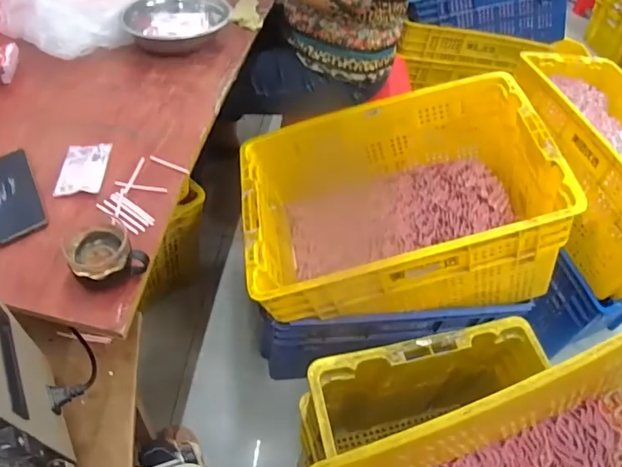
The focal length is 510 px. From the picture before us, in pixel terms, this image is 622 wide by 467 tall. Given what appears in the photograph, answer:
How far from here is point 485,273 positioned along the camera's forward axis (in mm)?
892

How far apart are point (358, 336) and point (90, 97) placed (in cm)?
68.8

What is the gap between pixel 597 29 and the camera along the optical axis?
277.3cm

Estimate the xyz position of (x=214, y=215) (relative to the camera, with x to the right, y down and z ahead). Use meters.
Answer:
(-0.286, -0.056, 1.496)

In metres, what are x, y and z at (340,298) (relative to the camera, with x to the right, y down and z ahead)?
(0.051, 0.113, 0.888)

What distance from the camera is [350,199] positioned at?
1.196m

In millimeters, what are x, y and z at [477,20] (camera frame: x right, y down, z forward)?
(543, -722, 1538)

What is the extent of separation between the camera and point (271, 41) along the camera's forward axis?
1212 millimetres

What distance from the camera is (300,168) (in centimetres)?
116.3

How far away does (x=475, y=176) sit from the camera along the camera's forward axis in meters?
1.132

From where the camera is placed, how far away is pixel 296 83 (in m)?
1.061

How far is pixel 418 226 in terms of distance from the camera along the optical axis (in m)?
1.103

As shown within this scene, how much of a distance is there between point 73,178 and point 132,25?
375 millimetres

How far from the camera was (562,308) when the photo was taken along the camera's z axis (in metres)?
1.160
